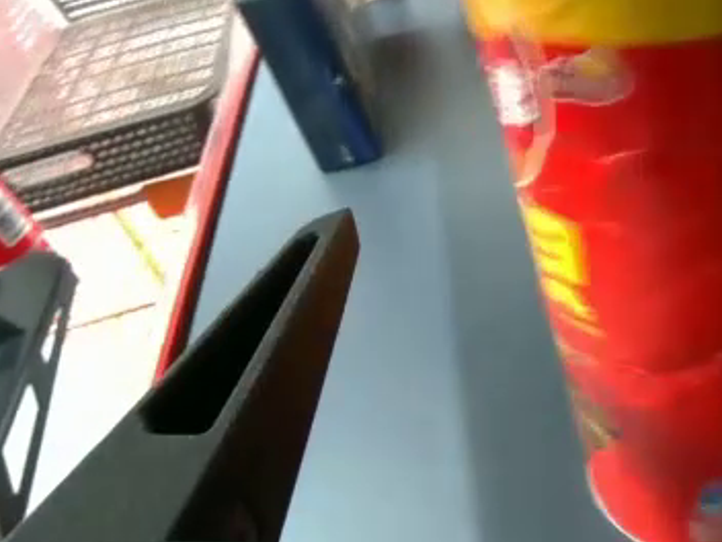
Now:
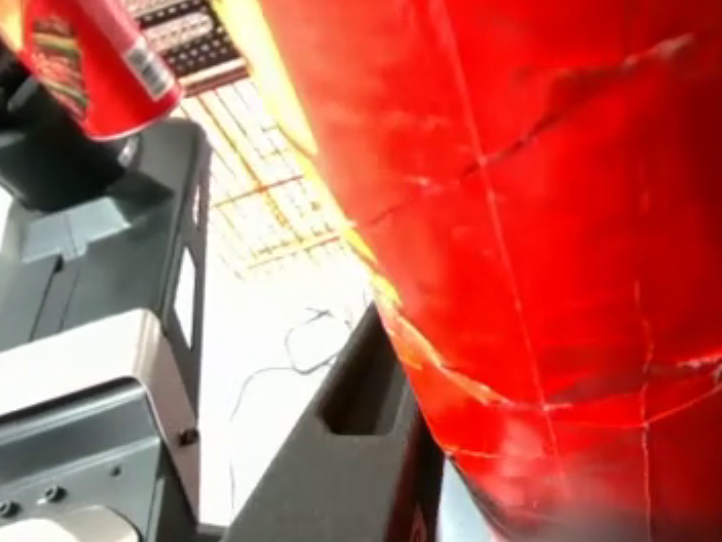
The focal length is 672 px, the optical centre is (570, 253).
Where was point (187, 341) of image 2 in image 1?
[16, 484]
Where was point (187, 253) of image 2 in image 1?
[30, 390]
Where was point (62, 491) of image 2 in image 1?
out of view
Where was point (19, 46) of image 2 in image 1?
out of view
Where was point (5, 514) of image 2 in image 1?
out of view
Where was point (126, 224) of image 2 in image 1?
out of view
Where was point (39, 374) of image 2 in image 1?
out of view
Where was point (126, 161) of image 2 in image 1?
out of view
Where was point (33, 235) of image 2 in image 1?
out of view
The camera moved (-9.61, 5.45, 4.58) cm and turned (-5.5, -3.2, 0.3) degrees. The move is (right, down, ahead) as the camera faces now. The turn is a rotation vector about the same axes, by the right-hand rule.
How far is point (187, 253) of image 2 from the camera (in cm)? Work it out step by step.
Match in image 1: (30, 390)
Lens distortion: small
With the camera's turn undone = (30, 390) rotated by (5.5, 3.2, -0.3) degrees = (97, 322)
Parallax in x = 97 - 187 = -90 px
Pixels from centre = 97 - 570 = -473 px
Depth = (focal length · move right - pixels from centre · move ahead) / parallax = (672 · (-9.61) - (-473) · 4.58) / (-90) = (-6457.92 - (-2166.34)) / (-90) = -4291.58 / (-90) = 47.7 cm
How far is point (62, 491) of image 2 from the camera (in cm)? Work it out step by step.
Match in image 1: out of view, so can't triangulate
Depth ≈ 36.5 cm
